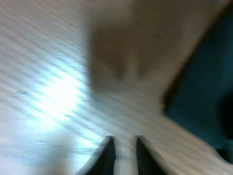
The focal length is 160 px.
What's the distance to the surface at (146,106) from the camera position in centimetres?
13.7 centimeters
Measure the dark clothes @ (231,87) to the surface at (91,55), straight line. (in centimetres)
12.4 centimeters
how far apart the surface at (33,109) and the surface at (97,131)
(in centimetres)
5.6 centimeters
So how far away from us is the dark clothes @ (231,87) in this picture in centimetres?
13.3 centimeters
Straight-line distance, the surface at (146,136) to the surface at (146,106) in centimetres?
3.1 centimeters
Estimate the distance between the camera and the surface at (86,99). (in centimetres)
13.1 centimeters
what is distance of the surface at (33,109) to the camera
(in centimetres)
13.0 centimeters
